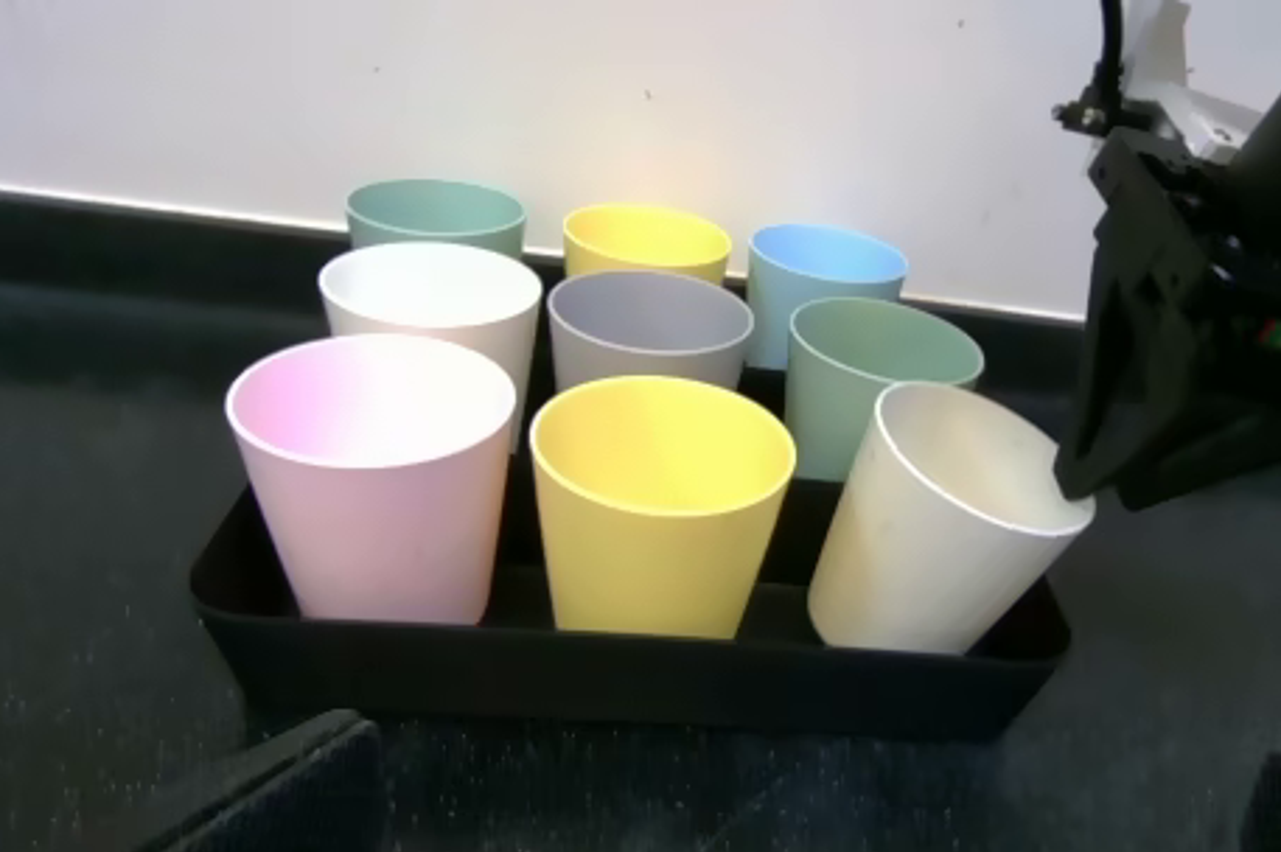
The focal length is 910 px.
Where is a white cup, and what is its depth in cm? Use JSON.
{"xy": [960, 522], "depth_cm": 24.9}
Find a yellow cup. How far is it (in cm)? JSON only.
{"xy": [660, 449], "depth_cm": 29.0}
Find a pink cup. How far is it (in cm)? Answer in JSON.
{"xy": [368, 416], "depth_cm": 28.3}
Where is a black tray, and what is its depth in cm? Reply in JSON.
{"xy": [511, 668], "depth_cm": 26.4}
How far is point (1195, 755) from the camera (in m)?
0.312
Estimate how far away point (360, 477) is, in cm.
23.2
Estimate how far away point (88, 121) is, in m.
0.409
